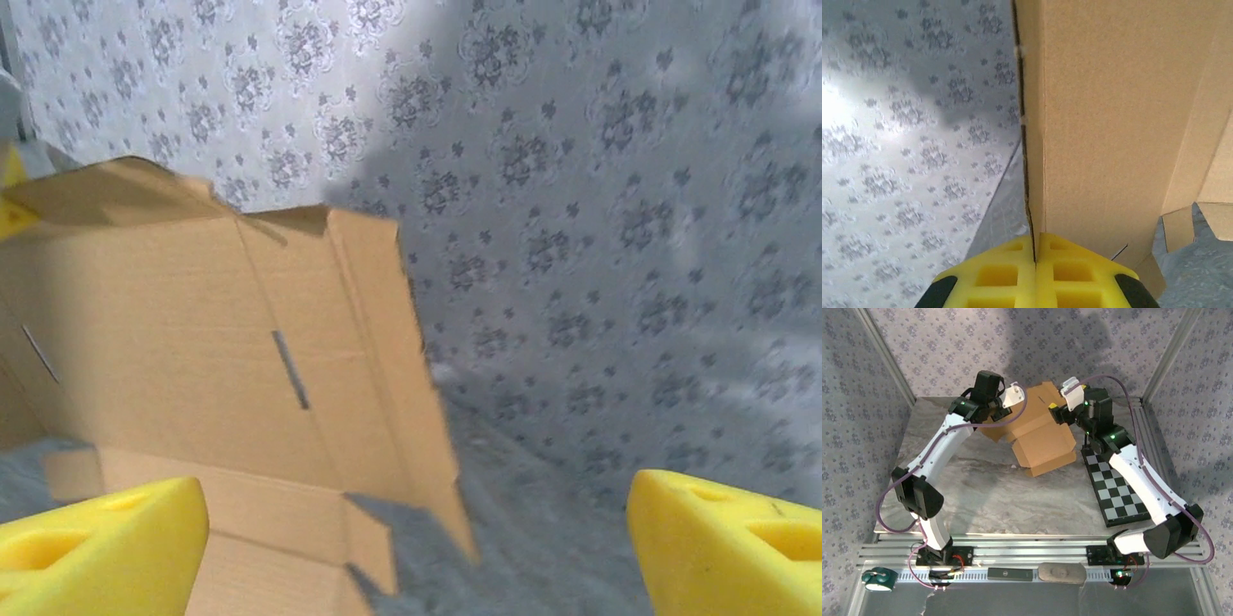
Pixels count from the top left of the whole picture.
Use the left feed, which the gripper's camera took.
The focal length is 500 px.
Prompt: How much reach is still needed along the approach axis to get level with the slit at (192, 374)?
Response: Approximately 14.4 cm.

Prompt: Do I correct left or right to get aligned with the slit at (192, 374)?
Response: Left.

